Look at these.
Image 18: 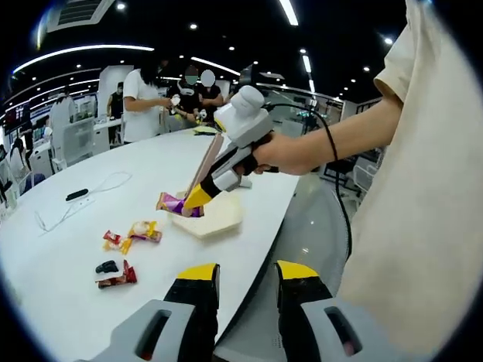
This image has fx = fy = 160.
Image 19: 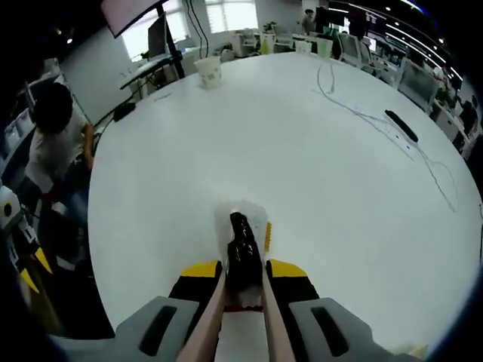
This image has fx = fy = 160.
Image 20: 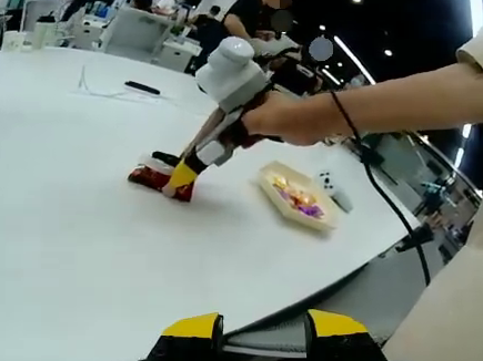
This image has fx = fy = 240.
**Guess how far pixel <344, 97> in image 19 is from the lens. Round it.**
I'd estimate 12 inches.

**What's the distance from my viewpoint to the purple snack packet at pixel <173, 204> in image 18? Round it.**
Estimated at 10 inches.

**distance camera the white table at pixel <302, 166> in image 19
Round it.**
Approximately 8 inches.

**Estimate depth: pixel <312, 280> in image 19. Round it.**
It's about 5 inches away.

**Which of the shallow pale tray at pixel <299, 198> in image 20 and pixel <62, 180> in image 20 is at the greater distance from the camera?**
The shallow pale tray at pixel <299, 198> in image 20.

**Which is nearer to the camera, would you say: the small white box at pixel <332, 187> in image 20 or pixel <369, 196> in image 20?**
The small white box at pixel <332, 187> in image 20 sits closer.

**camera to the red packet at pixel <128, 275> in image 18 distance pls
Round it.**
Somewhere near 9 inches.

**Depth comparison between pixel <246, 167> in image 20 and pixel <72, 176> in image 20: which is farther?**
Looks like pixel <246, 167> in image 20.

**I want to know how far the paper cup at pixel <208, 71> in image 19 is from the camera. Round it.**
About 13 inches.

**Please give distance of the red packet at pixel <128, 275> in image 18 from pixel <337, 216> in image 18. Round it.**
It's about 17 inches.

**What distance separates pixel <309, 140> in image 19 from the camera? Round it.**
Somewhere near 9 inches.

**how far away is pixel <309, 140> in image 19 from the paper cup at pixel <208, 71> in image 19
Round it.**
My estimate is 12 inches.

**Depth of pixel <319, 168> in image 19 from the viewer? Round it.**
8 inches or so.

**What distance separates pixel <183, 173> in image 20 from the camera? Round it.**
About 12 inches from the camera.

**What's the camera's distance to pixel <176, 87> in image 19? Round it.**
Depth: 17 inches.

